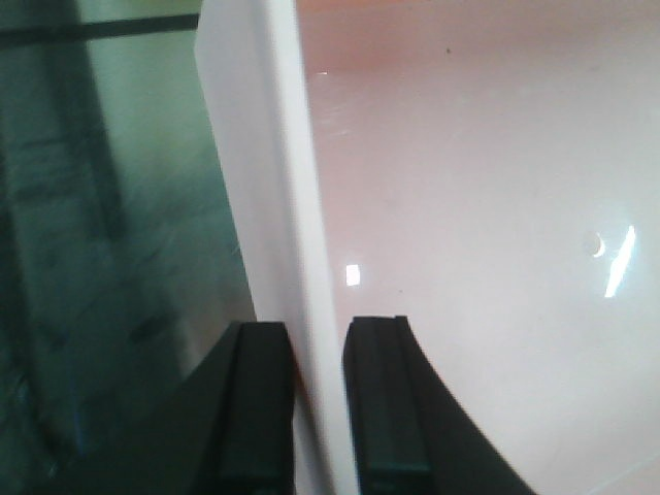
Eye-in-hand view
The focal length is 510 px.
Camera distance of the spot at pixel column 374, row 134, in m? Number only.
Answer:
0.199
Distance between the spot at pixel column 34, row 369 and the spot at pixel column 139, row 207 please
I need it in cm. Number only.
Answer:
10.6
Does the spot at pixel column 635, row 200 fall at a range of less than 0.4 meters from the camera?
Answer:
yep
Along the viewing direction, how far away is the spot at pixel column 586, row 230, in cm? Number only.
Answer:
22.3
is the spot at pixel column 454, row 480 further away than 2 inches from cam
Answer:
yep
